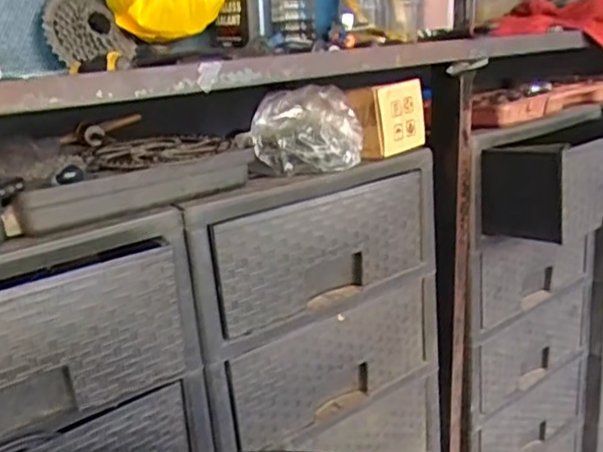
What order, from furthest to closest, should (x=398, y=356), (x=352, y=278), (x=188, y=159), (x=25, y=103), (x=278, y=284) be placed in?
(x=398, y=356) > (x=352, y=278) > (x=278, y=284) > (x=188, y=159) > (x=25, y=103)

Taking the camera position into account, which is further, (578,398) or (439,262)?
(578,398)

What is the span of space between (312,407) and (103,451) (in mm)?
265

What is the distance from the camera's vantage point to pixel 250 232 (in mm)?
649

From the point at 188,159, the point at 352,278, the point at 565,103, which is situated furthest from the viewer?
the point at 565,103

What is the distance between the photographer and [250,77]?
0.573m

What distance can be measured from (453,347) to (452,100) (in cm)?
37.3

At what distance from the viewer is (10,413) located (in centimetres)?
51.7

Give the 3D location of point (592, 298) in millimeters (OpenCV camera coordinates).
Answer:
(545, 136, 1159)

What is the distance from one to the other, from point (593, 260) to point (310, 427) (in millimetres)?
663

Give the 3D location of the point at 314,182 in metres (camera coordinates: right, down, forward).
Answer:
(0.014, -0.049, 0.693)

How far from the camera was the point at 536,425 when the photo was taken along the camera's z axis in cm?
112.3

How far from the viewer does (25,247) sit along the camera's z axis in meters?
0.506

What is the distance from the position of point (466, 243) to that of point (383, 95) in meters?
0.292

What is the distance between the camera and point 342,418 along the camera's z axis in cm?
79.6

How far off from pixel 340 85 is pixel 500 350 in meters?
0.558

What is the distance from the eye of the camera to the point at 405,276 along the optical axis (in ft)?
2.696

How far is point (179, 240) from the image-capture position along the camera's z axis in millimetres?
592

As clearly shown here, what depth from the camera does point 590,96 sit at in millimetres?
1056

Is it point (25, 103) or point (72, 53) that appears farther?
point (72, 53)

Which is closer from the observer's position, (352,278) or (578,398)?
(352,278)

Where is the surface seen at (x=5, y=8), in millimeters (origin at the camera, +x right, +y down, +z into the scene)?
(-377, -277, 789)

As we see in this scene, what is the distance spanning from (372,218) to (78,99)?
1.266 ft
